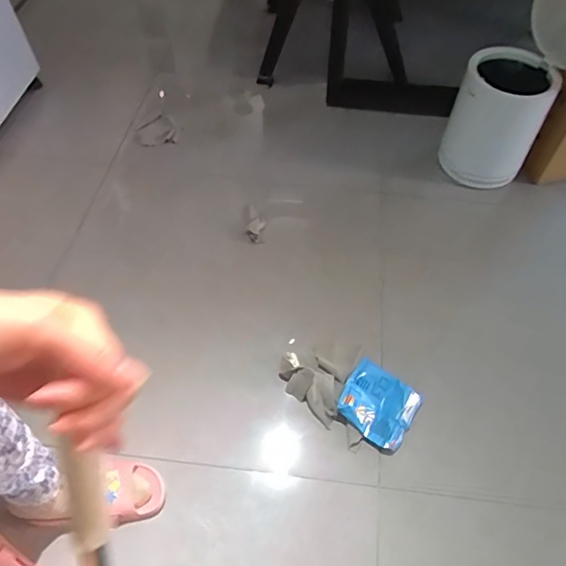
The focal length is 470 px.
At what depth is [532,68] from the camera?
1.195 metres

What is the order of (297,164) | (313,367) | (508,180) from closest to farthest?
(313,367) < (508,180) < (297,164)

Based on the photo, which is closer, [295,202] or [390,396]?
[390,396]

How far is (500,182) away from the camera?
4.363 ft

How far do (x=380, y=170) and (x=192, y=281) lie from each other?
0.666 meters

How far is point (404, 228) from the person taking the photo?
4.871 feet

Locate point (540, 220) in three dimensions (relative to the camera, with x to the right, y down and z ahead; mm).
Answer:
(757, -184, 1366)

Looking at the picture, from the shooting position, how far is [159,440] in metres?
0.940

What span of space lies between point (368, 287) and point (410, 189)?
13.66 inches

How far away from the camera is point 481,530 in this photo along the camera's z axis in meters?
0.842

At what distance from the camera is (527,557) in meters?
0.817

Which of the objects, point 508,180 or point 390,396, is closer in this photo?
point 390,396

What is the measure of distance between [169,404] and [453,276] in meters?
0.947

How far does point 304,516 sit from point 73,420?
72.5 cm

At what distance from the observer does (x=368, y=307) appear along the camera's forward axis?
5.076 feet

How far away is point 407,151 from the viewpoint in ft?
4.621

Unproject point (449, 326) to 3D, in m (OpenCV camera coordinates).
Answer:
(0.533, 0.138, 1.495)

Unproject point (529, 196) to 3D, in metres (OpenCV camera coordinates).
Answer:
(0.713, -0.250, 1.346)

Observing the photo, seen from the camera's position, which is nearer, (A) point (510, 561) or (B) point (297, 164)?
(A) point (510, 561)

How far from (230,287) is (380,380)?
44.5 centimetres

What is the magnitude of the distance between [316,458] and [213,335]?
1.211ft

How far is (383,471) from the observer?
2.966 ft

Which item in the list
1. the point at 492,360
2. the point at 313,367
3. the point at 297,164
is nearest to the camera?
the point at 313,367
